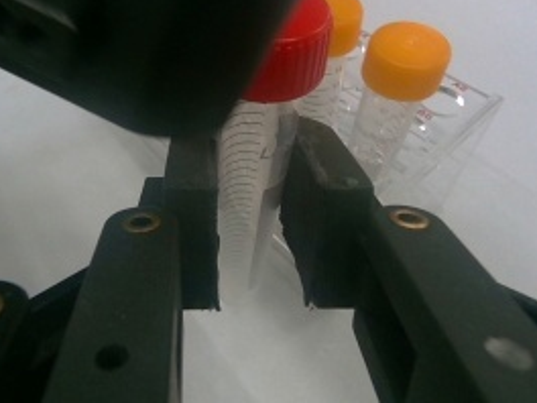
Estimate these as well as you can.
> Suppose the lens is sharp at the distance of the red cap near (312, 15). Is the orange cap near (407, 55) blurry from being in front of the focus or behind the focus?
behind the focus
> In the camera view, does sliding the red cap near (312, 15) away from the orange cap near (407, 55) mean moving it right or left?
left
> Suppose the picture is reflected across a vertical line. Would the orange cap near (407, 55) then sit to the right or left of the red cap near (312, 15)?
left
